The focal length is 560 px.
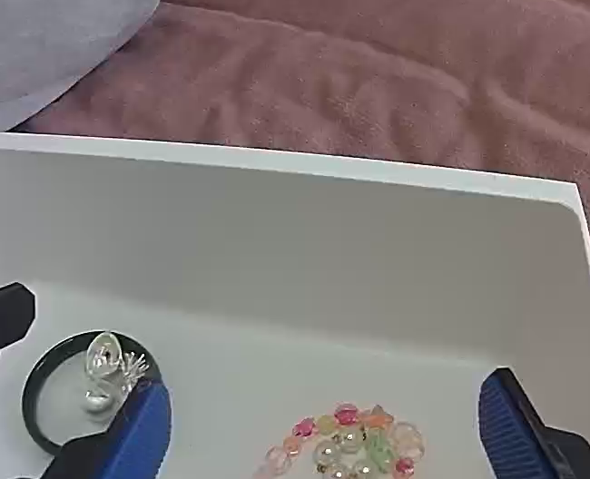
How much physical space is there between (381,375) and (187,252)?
0.360ft

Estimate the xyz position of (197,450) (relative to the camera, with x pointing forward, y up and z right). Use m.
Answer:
(0.238, -0.096, -0.045)

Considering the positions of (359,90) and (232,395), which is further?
(359,90)

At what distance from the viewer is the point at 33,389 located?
25.7 centimetres

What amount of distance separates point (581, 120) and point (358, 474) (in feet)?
0.91

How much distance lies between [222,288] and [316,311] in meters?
0.05

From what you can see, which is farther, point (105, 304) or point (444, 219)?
point (105, 304)

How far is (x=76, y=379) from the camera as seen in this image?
0.27 m

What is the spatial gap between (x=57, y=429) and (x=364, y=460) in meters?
0.15

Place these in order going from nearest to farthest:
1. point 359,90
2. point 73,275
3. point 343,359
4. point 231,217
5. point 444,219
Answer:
point 444,219 → point 231,217 → point 343,359 → point 73,275 → point 359,90

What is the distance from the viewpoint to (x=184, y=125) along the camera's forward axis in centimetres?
39.9

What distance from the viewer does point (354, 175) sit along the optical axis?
0.707ft

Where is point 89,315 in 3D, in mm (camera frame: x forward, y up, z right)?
(296, -42, -116)

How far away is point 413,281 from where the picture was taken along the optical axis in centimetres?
24.0

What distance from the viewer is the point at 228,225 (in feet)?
0.80

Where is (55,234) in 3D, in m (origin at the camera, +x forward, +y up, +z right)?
(0.278, 0.002, -0.127)

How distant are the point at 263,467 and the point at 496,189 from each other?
15.3 cm

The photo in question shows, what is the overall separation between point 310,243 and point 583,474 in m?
0.17

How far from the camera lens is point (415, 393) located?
252mm

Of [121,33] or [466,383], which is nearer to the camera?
[466,383]

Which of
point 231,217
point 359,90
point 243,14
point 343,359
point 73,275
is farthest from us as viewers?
point 243,14

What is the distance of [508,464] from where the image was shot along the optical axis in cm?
9.2

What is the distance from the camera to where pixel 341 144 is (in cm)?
36.4
